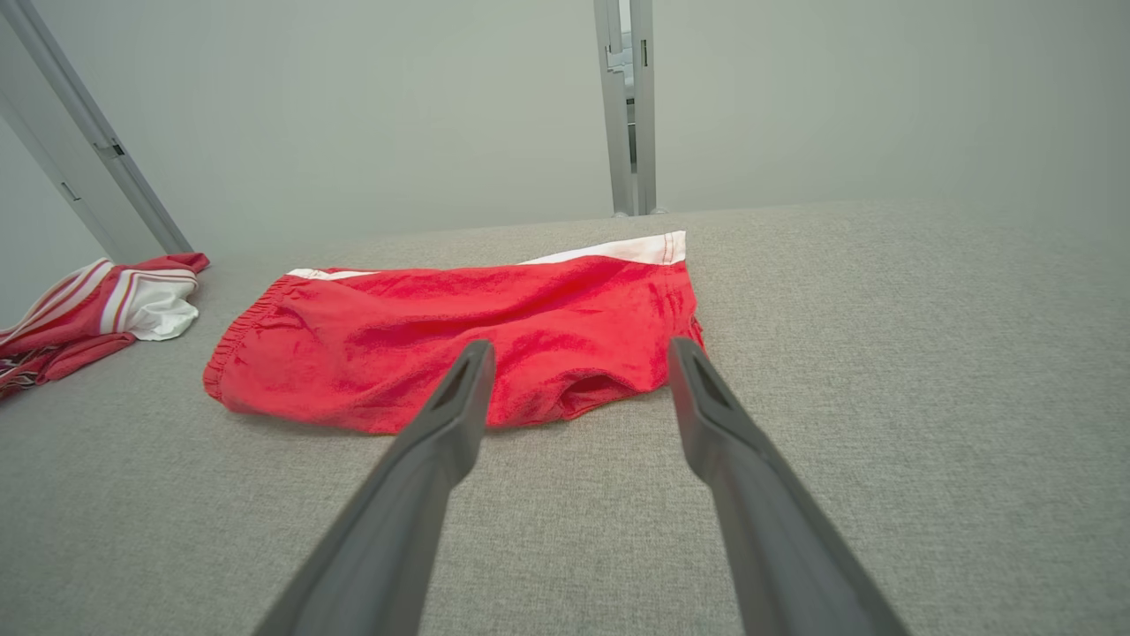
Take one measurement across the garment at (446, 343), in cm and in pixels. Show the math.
Physical span ≈ 31.5 cm
Edge pixels: (205, 367), (694, 319)
Apparent span = √((694 − 205)² + (367 − 319)²) = 491 px
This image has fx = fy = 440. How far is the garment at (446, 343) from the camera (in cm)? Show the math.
Distance = focal length × physical span / apparent span = 440 × 31.5 / 491 = 28.2 cm
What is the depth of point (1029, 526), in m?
0.17
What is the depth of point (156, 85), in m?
0.75
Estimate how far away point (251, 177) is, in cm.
84.4
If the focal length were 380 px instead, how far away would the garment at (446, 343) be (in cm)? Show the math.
Distance = focal length × physical span / apparent span = 380 × 31.5 / 491 = 24.4 cm
